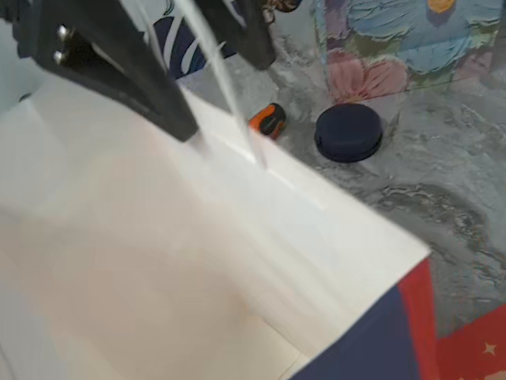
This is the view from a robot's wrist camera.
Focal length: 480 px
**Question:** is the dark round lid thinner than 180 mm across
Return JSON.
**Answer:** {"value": true}

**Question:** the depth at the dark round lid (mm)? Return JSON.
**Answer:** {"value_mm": 568}

